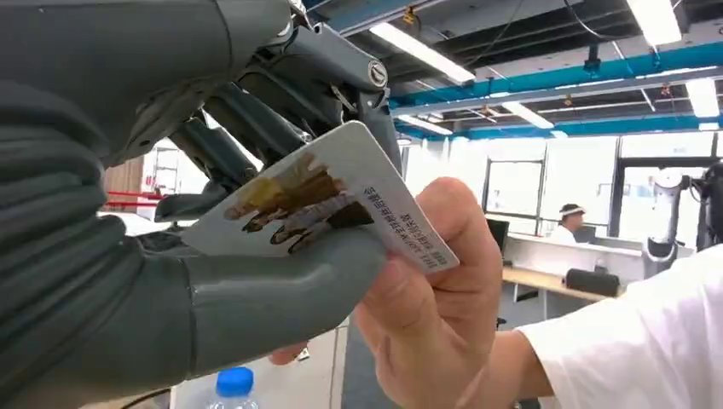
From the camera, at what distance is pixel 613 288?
1827 mm

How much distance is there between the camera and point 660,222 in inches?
54.66

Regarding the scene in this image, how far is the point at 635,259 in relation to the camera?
6.506ft
